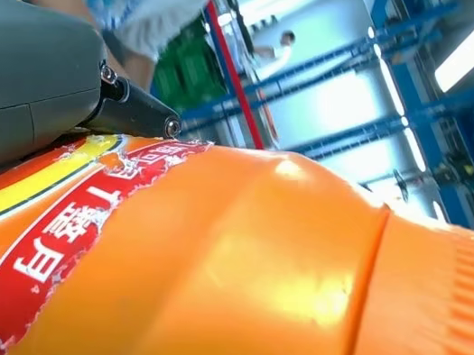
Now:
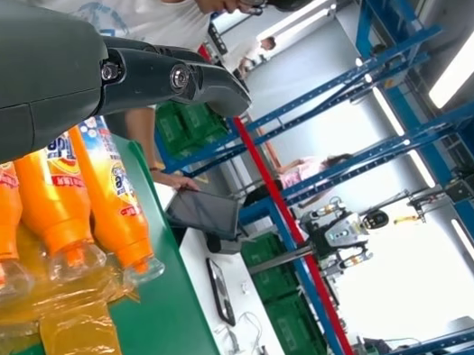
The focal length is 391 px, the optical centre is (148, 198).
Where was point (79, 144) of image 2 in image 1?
hidden
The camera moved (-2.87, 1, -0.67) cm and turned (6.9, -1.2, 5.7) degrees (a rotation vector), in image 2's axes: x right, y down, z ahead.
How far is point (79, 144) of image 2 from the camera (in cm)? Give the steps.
Same point in image 1: hidden, so can't triangulate
Depth ≈ 49.9 cm
